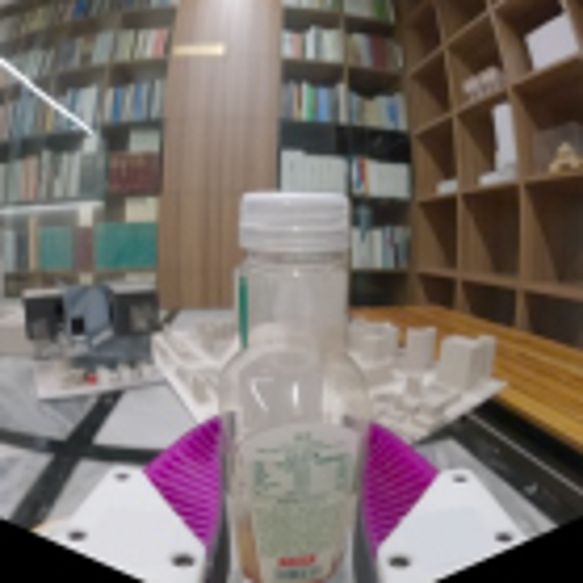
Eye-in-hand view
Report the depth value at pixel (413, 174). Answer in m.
About 2.44 m.

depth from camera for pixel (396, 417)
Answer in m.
About 0.55 m.

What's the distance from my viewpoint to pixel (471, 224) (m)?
About 1.95 m.

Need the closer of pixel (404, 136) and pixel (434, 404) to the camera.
Pixel (434, 404).

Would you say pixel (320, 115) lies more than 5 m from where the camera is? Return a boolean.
False

